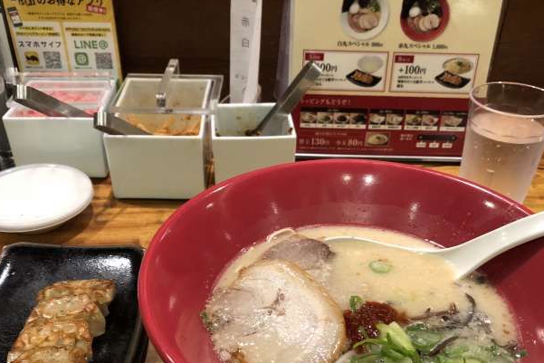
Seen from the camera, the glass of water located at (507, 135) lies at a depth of 20.7 inches.
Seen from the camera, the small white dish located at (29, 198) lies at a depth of 21.8 inches.
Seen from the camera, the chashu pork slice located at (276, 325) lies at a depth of 16.2 inches.
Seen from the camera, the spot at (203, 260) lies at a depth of 17.0 inches.
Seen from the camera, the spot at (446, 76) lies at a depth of 22.4 inches.
